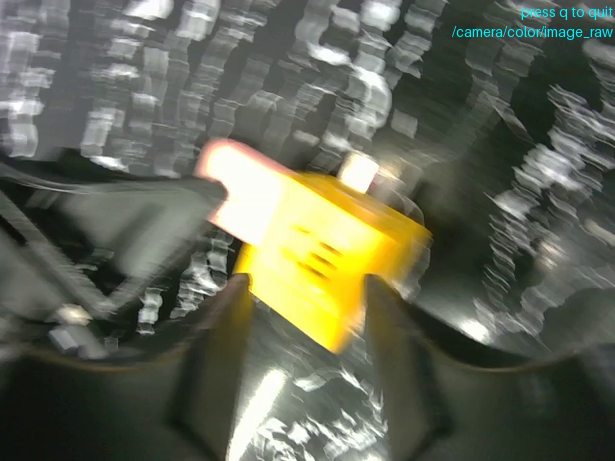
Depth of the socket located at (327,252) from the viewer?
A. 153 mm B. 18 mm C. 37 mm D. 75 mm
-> A
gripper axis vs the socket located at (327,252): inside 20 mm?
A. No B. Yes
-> B
